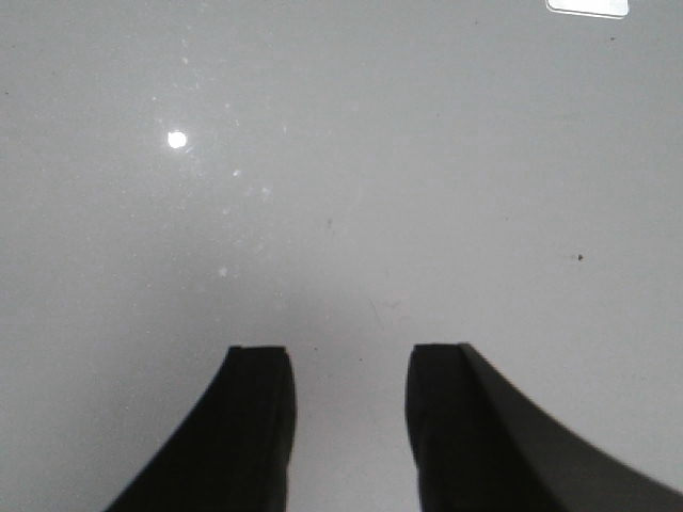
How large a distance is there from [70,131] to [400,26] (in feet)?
0.746

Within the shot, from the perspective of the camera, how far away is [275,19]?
36.3 cm

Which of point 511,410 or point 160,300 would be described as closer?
point 511,410

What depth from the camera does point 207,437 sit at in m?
0.079

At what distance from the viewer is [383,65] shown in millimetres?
356

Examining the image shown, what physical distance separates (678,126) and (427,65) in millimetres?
173

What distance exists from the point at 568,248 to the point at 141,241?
251 millimetres

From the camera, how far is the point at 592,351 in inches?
11.69

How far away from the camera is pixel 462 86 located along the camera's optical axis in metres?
0.354

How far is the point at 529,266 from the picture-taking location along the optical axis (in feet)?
1.024

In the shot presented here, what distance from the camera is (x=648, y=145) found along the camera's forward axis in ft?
1.141

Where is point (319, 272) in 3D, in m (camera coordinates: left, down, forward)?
(0.011, 0.017, 0.302)

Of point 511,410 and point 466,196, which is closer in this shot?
point 511,410

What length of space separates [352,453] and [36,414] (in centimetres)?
16.0

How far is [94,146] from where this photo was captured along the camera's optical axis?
0.320 metres

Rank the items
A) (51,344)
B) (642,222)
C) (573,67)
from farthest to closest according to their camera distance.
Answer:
(573,67), (642,222), (51,344)

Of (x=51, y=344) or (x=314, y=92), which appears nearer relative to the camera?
(x=51, y=344)

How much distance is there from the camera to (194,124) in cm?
33.0

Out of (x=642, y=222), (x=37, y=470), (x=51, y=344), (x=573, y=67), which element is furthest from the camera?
(x=573, y=67)

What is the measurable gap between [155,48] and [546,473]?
35.4 cm

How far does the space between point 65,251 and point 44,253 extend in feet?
0.037

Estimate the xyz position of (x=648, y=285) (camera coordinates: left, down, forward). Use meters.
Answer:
(-0.183, 0.025, 0.313)

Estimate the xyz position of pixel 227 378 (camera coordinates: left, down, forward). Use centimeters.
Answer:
(2.0, 2.4, 9.4)
